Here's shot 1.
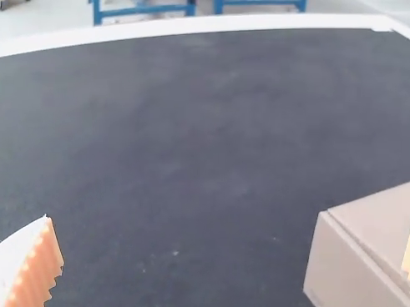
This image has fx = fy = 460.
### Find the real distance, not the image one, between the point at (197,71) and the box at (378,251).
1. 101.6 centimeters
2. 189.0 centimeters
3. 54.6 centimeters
3

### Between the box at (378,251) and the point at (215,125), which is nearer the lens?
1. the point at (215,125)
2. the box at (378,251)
2

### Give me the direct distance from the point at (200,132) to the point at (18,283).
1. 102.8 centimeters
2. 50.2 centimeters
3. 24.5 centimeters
2

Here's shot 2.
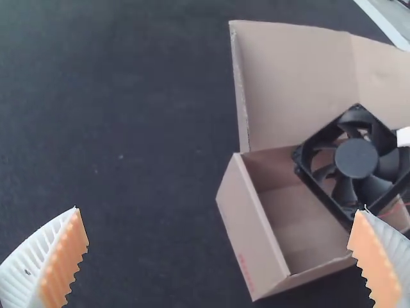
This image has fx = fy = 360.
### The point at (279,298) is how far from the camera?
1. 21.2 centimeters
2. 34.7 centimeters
2

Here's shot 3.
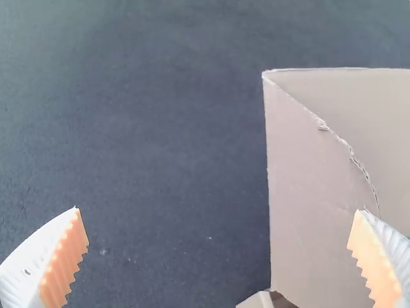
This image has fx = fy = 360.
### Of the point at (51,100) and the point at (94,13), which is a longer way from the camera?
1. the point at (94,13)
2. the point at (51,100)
1

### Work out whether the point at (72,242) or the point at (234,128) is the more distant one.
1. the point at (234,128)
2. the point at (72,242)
1

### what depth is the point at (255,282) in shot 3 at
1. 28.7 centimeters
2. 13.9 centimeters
1

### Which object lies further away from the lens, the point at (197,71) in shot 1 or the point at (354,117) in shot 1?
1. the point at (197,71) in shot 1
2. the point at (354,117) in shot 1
1

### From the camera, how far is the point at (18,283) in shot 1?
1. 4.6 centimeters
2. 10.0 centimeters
2

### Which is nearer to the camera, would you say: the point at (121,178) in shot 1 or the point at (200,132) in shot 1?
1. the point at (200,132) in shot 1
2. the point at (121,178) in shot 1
2

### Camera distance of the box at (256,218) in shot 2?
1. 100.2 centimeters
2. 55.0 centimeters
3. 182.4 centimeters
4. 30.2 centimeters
4

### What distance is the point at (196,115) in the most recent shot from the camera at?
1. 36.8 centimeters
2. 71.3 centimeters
1

